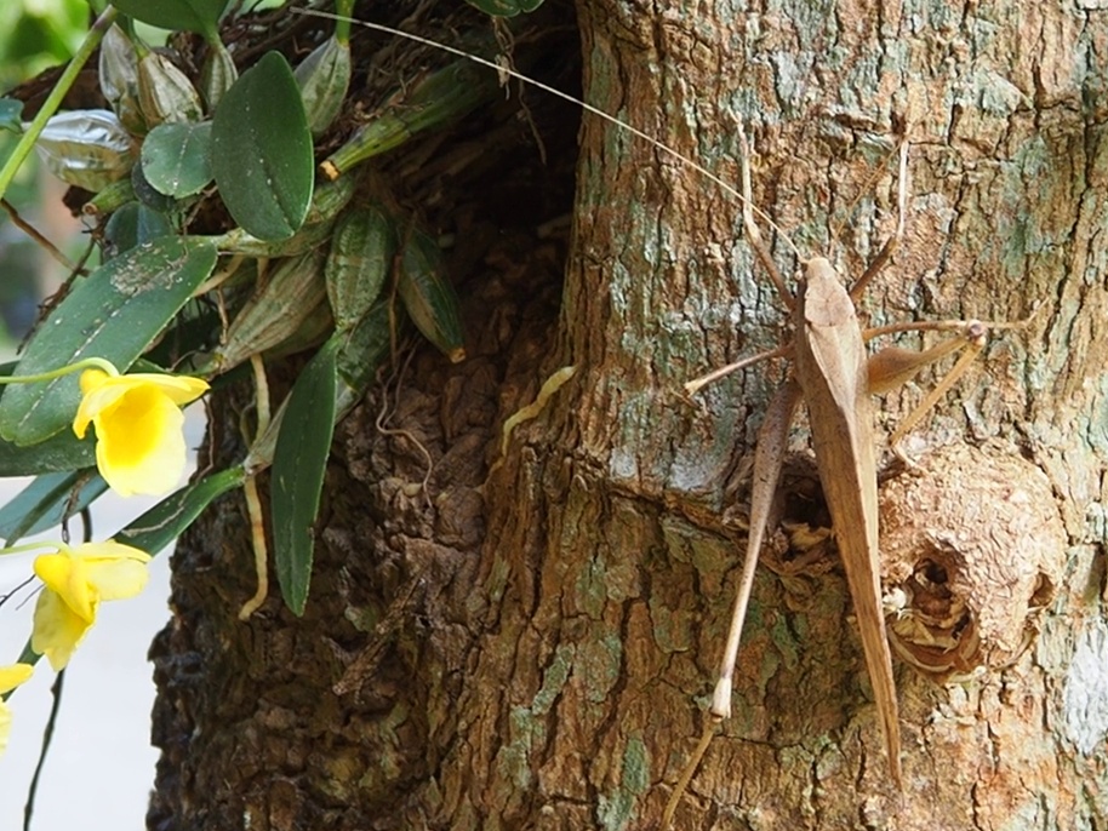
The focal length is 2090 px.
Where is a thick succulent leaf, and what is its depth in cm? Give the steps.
Location: (301, 470)
Opposite edges: (286, 605), (323, 343)
Apparent span = √((323 − 286)² + (605 − 343)²) = 265 px
Physical span ≈ 4.1 cm
Depth = focal length × physical span / apparent span = 2090 × 4.1 / 265 = 32.3 cm
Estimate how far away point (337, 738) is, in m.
0.354
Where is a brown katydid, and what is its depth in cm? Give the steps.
Location: (837, 447)
Opposite edges: (669, 820), (904, 143)
Apparent span = √((904 − 669)² + (820 − 143)²) = 717 px
Physical span ≈ 9.9 cm
Depth = focal length × physical span / apparent span = 2090 × 9.9 / 717 = 28.9 cm
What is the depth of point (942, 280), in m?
0.306
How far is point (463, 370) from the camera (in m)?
0.350
